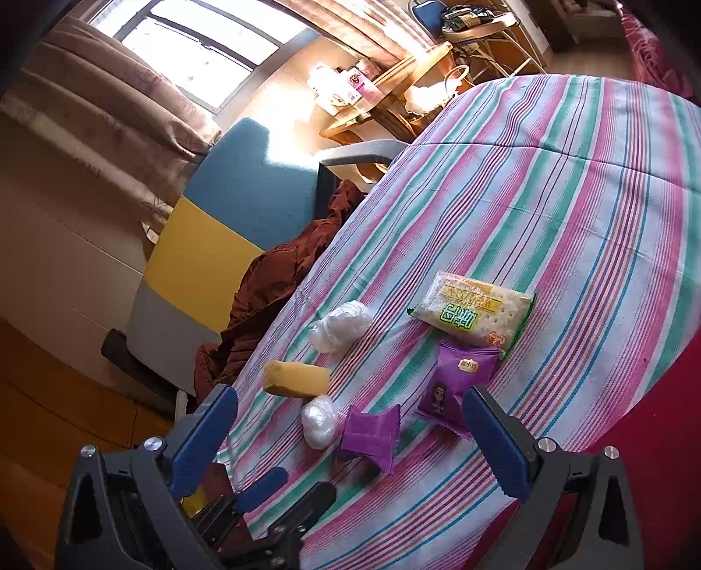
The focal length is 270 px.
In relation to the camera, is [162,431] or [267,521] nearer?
[267,521]

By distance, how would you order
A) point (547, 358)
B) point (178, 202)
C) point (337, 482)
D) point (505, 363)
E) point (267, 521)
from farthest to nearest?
point (178, 202) → point (267, 521) → point (337, 482) → point (505, 363) → point (547, 358)

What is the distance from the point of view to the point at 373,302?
307mm

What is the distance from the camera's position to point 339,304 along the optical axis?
0.35 metres

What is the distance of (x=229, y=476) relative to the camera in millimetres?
363

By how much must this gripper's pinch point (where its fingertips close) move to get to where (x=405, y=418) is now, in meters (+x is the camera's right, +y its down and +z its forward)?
(0.046, 0.056, 0.080)

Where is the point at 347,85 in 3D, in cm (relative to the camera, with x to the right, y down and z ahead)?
(-0.8, -92.5, 84.4)

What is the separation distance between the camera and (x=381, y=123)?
2.306 feet

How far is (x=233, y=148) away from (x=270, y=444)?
0.94 meters

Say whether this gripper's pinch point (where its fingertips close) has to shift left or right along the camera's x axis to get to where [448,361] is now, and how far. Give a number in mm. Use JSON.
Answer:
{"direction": "right", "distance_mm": 68}

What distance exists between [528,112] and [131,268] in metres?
1.49

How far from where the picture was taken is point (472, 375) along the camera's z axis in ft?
0.52

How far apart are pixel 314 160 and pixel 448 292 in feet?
2.81

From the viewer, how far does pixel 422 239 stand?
11.65 inches

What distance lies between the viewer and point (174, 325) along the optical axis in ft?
3.03

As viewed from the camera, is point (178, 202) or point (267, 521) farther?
point (178, 202)

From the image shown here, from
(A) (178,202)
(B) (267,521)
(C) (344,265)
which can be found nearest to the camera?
(B) (267,521)

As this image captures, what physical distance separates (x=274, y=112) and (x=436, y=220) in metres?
1.09

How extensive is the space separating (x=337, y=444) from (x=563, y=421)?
0.21m

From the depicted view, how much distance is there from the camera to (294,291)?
506 millimetres

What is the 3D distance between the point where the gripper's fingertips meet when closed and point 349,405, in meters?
0.15

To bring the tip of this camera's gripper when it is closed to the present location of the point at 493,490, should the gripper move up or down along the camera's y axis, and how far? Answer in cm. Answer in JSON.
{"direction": "down", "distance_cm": 8.3}

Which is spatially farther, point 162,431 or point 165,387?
point 162,431

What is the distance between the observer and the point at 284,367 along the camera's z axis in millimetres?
267

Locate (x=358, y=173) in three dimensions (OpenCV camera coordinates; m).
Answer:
(0.041, -0.612, 1.134)

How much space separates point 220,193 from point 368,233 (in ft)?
2.34

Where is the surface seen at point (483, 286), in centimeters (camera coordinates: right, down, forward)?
(10.5, -1.6, 19.3)
